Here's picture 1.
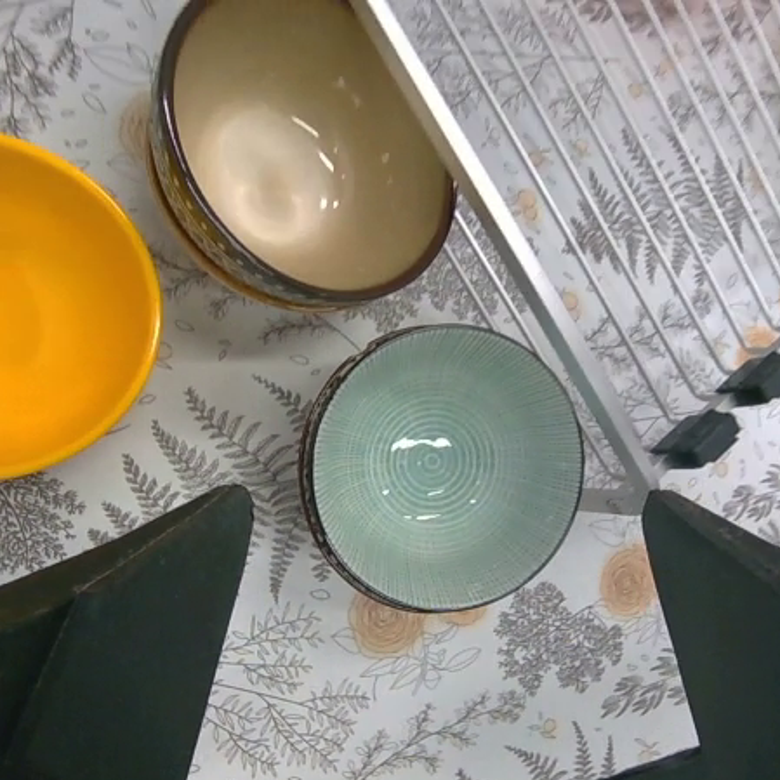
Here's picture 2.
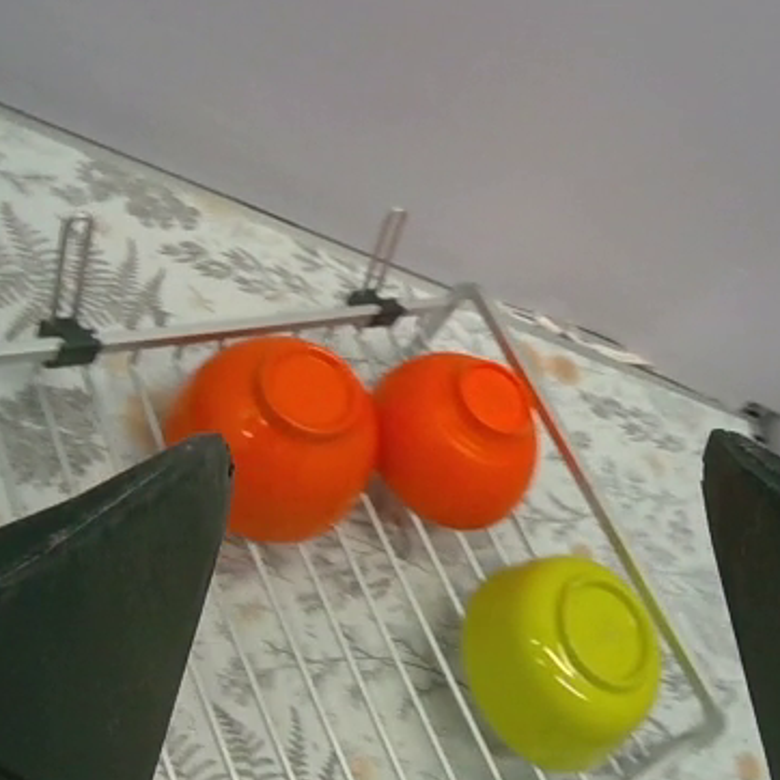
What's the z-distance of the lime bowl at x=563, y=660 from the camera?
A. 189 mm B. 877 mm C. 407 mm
C.
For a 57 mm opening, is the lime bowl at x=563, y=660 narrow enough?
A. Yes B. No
B.
